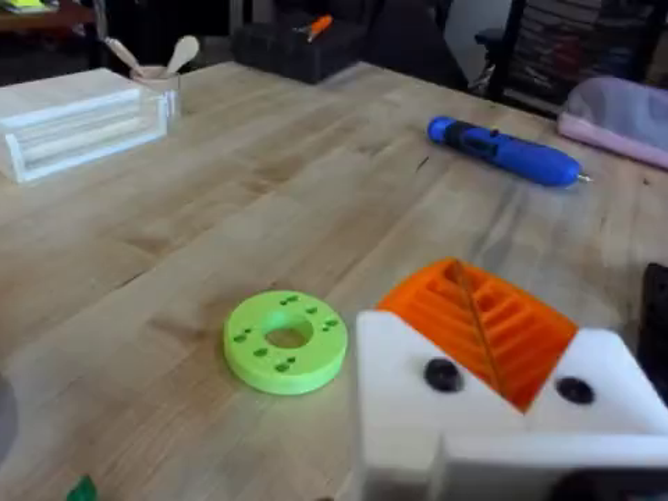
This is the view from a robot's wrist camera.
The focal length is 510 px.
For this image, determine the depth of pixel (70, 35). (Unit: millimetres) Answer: 3359 millimetres
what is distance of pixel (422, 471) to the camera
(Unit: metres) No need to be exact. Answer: 0.09 metres
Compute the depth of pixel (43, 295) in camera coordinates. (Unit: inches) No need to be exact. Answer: 15 inches
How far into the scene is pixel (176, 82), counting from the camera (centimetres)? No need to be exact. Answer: 66 centimetres
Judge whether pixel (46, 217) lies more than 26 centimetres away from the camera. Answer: yep
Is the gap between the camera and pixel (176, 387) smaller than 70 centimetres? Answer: yep
